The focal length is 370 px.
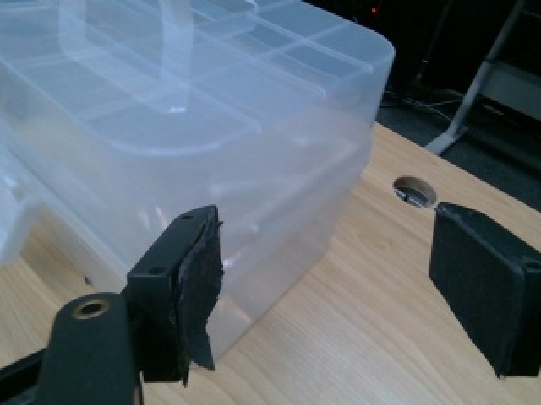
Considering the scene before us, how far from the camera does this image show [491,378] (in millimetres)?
255

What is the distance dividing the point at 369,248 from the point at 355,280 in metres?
0.039

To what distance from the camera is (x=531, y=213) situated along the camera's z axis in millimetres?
385

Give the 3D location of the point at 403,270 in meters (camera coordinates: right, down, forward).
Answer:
(0.117, 0.060, 0.316)

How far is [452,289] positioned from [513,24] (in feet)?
5.139

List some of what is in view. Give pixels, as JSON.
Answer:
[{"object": "box", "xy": [151, 108]}]

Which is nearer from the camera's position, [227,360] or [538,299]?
[538,299]

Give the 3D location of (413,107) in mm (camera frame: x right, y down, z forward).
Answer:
(714, -477, 1784)

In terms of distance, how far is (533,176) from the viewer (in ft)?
4.884

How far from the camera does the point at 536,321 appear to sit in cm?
6.4

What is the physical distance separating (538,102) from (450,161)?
1.250 ft

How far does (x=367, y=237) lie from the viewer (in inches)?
13.35

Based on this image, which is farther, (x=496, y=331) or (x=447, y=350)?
(x=447, y=350)

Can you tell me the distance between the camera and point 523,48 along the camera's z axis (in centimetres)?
144.1

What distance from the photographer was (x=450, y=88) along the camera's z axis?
6.072ft

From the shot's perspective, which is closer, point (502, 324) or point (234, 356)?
point (502, 324)

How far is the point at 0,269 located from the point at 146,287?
0.939 feet

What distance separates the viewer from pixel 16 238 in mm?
228
